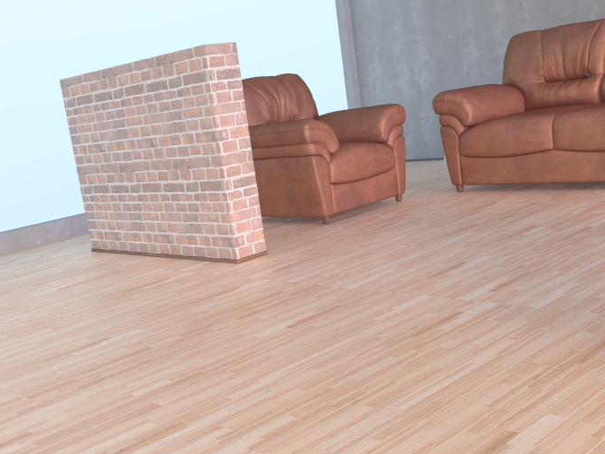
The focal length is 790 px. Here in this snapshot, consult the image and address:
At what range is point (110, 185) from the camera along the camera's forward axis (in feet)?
15.1

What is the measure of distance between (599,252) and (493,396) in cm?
147

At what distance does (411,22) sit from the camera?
24.0 feet

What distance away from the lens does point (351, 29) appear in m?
7.78

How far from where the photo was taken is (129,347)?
2.71 meters

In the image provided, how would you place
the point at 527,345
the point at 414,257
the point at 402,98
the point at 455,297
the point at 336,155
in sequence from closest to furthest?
the point at 527,345 → the point at 455,297 → the point at 414,257 → the point at 336,155 → the point at 402,98

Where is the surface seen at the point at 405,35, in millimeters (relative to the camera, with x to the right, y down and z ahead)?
(935, -1736, 7382)

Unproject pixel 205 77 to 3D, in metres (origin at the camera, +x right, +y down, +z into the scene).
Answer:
(-0.46, -0.71, 3.79)

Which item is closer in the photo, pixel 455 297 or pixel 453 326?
pixel 453 326

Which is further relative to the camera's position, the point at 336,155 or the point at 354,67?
the point at 354,67

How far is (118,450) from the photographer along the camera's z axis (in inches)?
73.4

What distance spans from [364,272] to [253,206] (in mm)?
856

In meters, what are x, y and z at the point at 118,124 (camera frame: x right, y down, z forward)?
(-1.02, -0.57, 4.40)

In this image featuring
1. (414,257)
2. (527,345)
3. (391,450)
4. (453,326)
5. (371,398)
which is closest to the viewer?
(391,450)

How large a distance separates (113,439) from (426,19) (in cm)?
597

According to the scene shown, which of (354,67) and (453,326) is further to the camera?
(354,67)

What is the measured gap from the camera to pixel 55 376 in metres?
2.50

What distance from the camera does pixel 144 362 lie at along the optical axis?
99.6 inches

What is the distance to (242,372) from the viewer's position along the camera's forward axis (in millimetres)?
2308

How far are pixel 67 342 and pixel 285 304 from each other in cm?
83

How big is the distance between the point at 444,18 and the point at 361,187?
2823 millimetres

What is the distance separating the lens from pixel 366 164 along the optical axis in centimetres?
488

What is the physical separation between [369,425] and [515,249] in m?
1.79
